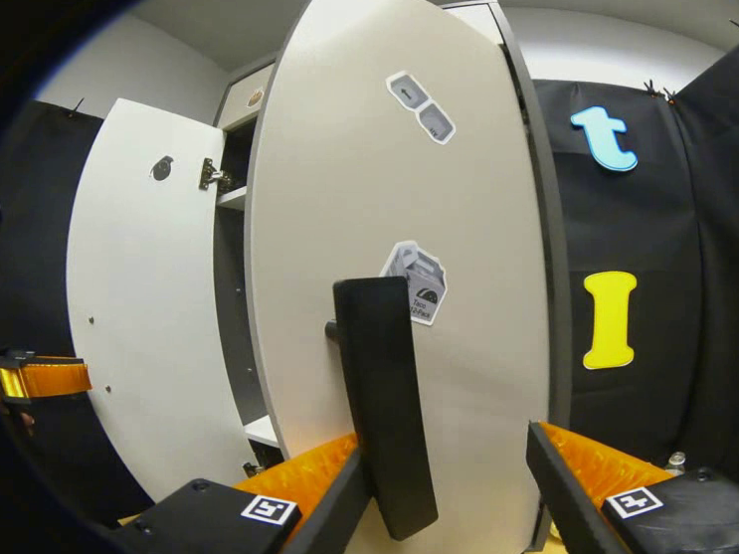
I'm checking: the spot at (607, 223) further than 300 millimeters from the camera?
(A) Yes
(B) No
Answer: A
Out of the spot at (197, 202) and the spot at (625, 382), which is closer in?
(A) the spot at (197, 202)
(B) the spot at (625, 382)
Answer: A
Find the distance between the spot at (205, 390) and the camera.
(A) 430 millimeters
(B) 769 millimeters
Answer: A
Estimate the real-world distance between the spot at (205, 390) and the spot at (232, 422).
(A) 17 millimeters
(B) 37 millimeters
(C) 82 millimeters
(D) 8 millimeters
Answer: C
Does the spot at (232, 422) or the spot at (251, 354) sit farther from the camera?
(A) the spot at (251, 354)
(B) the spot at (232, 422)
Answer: A
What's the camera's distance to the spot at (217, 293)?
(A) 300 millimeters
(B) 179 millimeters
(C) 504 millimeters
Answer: C
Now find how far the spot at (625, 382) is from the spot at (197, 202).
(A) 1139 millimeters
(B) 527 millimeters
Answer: A
